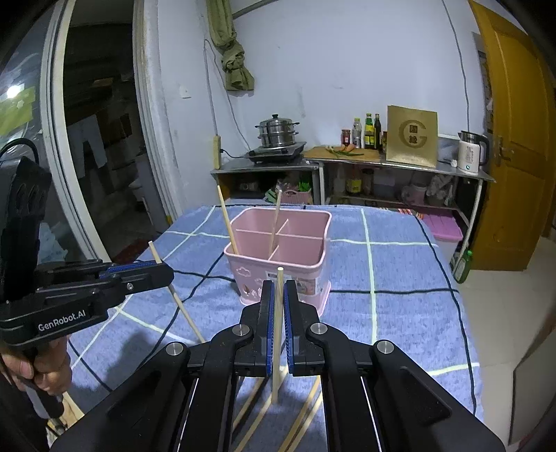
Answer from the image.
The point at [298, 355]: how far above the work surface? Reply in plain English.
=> It's 20.7 centimetres up.
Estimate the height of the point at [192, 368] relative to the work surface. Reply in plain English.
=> It's 21.3 centimetres up.
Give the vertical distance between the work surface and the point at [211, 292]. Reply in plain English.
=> Its height is 0.0 centimetres.
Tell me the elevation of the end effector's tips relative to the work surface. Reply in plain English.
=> I'd estimate 18.3 centimetres.
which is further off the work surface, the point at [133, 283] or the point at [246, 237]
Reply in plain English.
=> It's the point at [133, 283].
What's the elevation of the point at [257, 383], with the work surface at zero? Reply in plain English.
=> Its height is 0.0 centimetres.
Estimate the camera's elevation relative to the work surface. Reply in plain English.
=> It's 28.1 centimetres up.
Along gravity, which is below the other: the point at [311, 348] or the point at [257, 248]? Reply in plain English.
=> It's the point at [257, 248].
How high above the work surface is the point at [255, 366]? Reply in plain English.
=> Its height is 21.0 centimetres.
